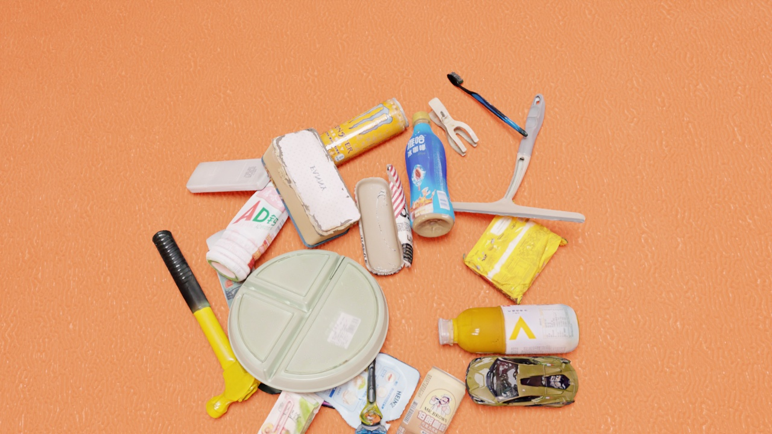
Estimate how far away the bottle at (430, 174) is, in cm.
85.5
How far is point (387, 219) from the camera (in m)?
0.80
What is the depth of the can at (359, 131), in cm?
89.9
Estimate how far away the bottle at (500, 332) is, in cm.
77.4
